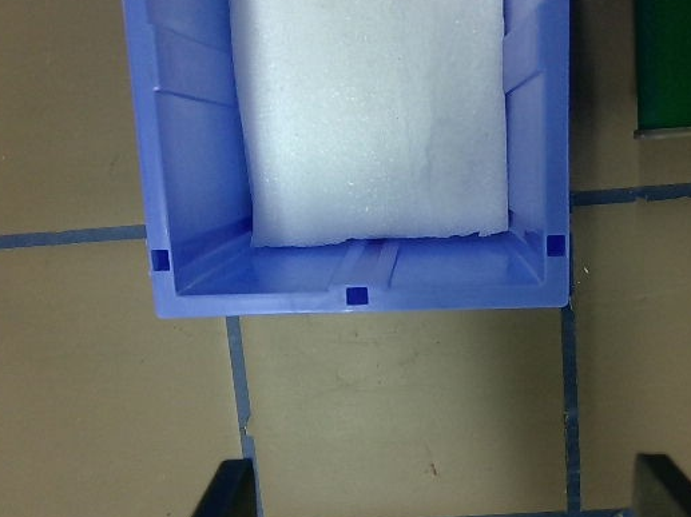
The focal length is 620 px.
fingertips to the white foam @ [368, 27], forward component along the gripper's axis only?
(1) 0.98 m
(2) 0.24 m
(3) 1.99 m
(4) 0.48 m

2

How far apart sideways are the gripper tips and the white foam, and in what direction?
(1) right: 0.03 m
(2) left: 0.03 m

2

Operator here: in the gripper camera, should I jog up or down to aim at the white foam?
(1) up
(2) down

1

